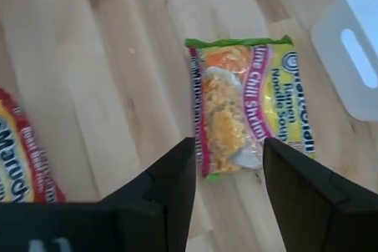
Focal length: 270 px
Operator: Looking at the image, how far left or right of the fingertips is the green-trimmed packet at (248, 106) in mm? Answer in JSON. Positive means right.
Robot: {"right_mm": 28}
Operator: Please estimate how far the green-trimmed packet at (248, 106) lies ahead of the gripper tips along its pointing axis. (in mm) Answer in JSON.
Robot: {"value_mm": 137}
